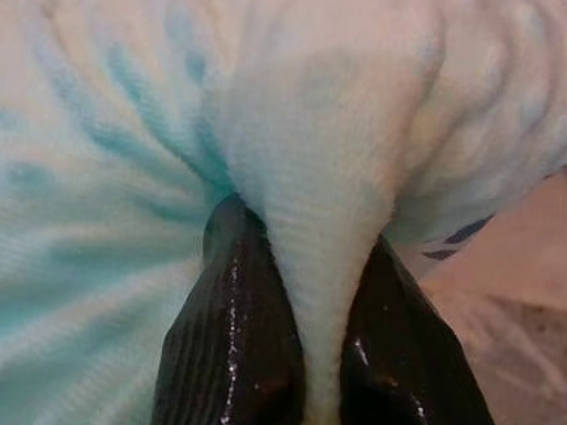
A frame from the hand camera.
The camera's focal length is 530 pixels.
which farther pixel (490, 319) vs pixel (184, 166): pixel (490, 319)
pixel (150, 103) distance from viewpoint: 102 mm
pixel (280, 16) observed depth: 94 mm
